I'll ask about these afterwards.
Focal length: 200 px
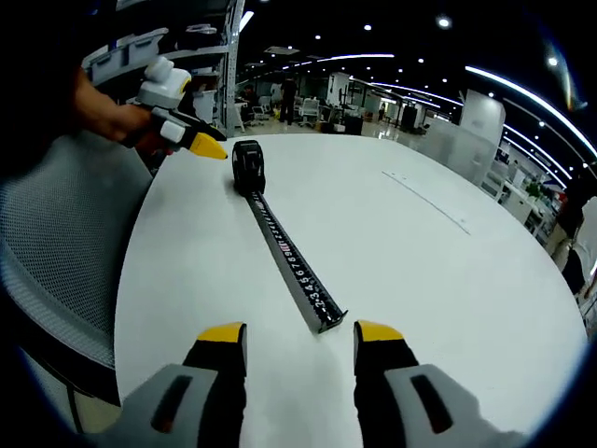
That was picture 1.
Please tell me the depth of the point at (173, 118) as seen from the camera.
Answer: About 0.188 meters.
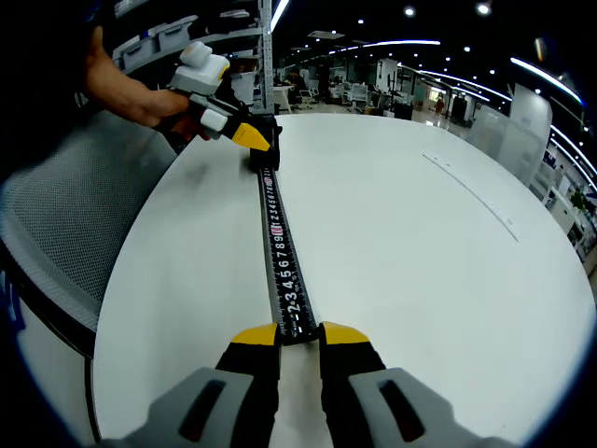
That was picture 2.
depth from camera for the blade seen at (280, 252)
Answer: About 0.168 meters.
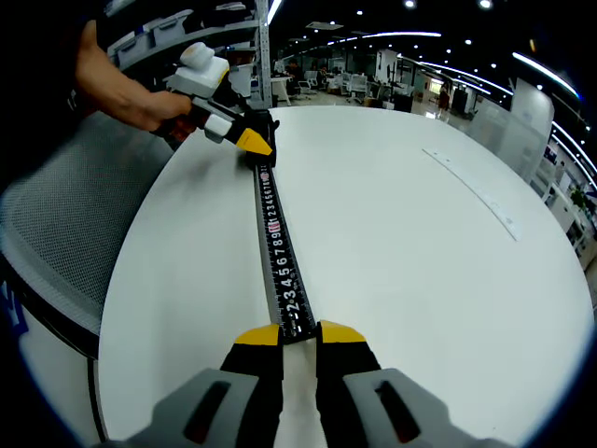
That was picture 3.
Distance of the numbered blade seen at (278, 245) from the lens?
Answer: About 0.174 meters.
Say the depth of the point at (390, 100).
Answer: About 3.470 meters.
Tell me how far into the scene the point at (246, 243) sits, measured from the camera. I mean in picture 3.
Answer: About 0.194 meters.
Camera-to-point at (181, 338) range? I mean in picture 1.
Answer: About 0.133 meters.
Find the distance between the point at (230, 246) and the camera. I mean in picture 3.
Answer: About 0.190 meters.
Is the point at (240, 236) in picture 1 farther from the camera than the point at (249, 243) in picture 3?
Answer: Yes.
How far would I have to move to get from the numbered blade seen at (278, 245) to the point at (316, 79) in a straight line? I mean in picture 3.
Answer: About 5.866 meters.
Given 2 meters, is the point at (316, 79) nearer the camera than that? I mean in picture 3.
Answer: No.
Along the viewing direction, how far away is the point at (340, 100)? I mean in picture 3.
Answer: About 3.967 meters.
